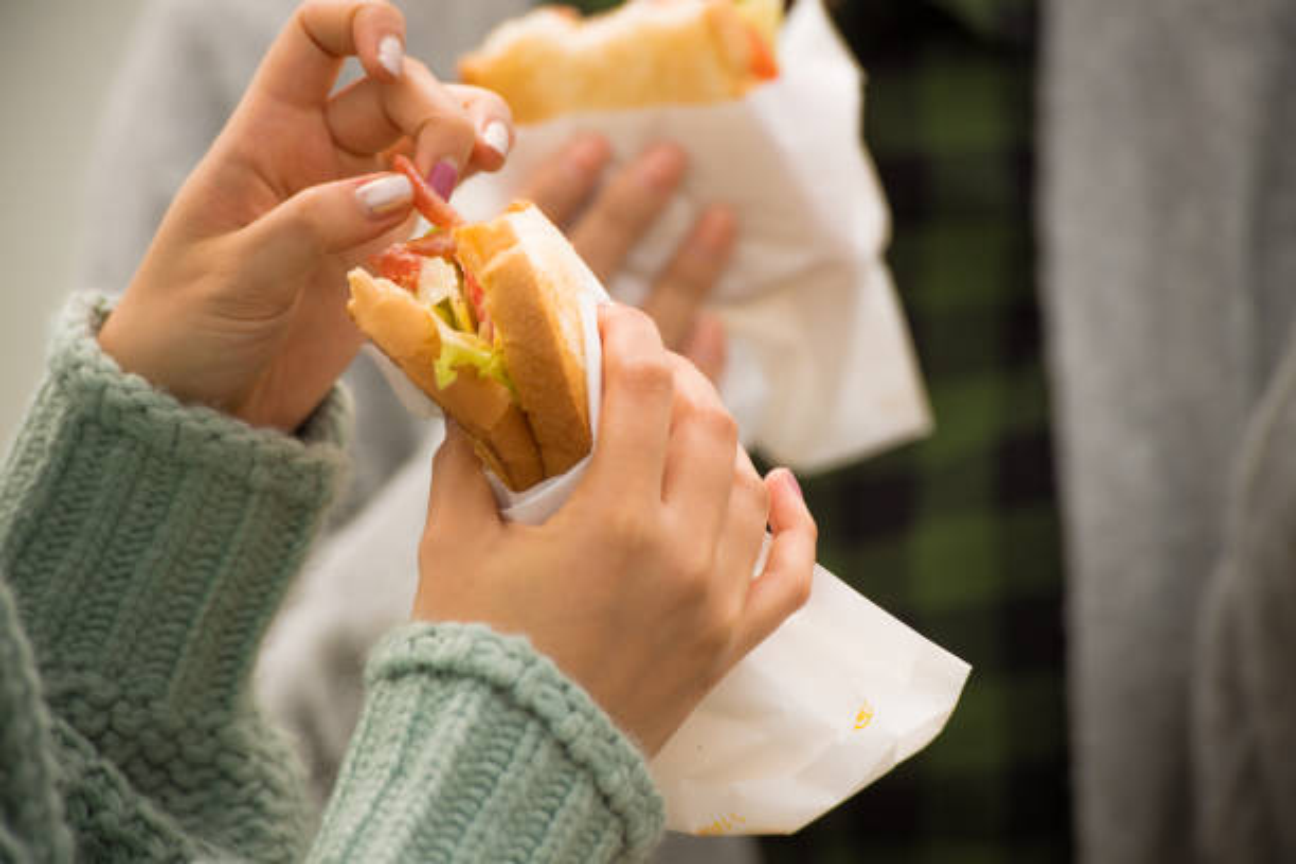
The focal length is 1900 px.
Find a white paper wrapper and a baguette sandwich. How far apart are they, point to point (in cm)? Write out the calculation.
White paper wrapper: at (807, 718), depth ≈ 57.2 cm
Baguette sandwich: at (488, 335), depth ≈ 54.0 cm
Difference in the image plane ≈ 14.7 cm
Depth difference = 57.2 - 54.0 = 3.2 cm
Total distance = sqrt(difference in the image plane^2 + depth difference^2) = sqrt(14.7^2 + 3.2^2) = 15.0 cm
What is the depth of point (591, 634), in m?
0.51
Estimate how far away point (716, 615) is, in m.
0.52
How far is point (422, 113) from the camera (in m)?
0.59
